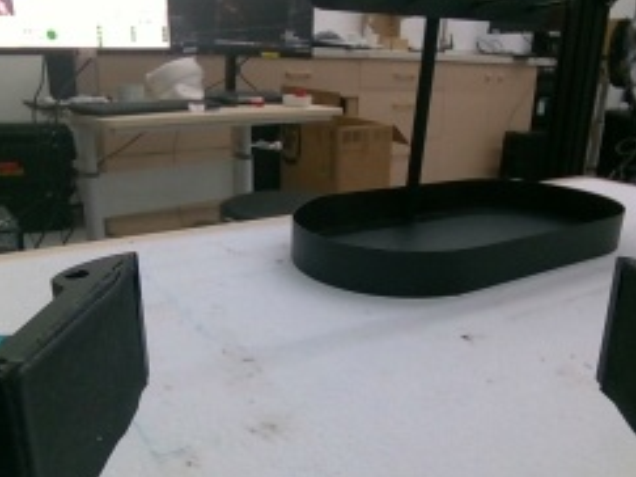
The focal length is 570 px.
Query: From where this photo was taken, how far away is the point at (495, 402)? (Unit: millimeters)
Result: From the viewpoint of this photo, the point at (495, 402) is 258 mm away.
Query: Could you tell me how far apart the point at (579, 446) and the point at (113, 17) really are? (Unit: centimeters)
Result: A string stretched from the point at (579, 446) to the point at (113, 17) would measure 177.2 cm.
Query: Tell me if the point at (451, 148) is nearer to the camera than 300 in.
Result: Yep
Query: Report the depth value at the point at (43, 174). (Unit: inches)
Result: The distance from the camera to the point at (43, 174) is 82.3 in.
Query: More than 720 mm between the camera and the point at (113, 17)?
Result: Yep
